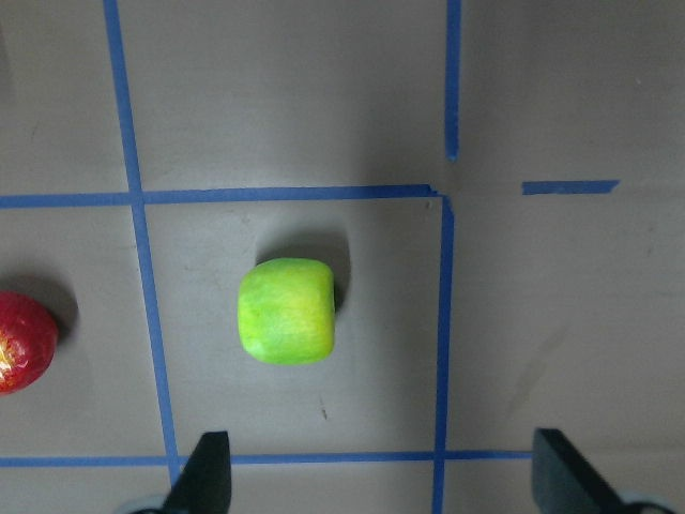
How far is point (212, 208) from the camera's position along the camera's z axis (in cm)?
38.4

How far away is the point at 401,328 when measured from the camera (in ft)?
1.354

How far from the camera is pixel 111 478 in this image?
1.492 feet

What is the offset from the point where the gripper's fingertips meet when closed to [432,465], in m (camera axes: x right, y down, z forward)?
(0.066, 0.132, 0.291)

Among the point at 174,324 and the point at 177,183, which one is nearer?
the point at 177,183

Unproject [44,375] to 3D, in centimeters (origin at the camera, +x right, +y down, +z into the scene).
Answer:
(-26.1, 10.2, 42.5)

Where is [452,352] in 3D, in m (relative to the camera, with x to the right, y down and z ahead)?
(0.089, 0.082, 0.419)

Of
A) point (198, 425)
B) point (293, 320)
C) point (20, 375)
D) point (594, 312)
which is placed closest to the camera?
point (293, 320)

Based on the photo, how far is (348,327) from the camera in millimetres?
413

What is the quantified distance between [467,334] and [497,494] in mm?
168

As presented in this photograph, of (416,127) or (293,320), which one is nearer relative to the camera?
(293,320)

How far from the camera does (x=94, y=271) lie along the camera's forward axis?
39.8cm

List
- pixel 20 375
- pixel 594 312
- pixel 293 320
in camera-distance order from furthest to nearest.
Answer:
pixel 594 312
pixel 20 375
pixel 293 320

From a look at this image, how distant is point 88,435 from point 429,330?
1.041 feet

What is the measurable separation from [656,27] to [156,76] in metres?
0.357

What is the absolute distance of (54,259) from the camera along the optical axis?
1.295ft

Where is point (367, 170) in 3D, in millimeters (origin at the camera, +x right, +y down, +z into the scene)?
(16, -65, 376)

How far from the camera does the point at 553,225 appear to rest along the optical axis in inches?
15.28

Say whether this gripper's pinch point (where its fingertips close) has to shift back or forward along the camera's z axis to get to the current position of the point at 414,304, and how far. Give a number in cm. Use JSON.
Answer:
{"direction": "forward", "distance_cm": 24.6}

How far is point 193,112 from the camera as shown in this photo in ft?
1.192

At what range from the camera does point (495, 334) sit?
1.360 ft

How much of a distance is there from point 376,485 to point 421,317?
17.2 cm

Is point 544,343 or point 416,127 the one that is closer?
point 416,127

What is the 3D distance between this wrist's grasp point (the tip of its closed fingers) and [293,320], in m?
0.180

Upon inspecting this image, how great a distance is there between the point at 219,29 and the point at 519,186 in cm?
24.8

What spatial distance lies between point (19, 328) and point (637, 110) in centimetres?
47.6

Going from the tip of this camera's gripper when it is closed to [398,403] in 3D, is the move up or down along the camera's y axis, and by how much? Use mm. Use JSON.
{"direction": "down", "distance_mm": 70}
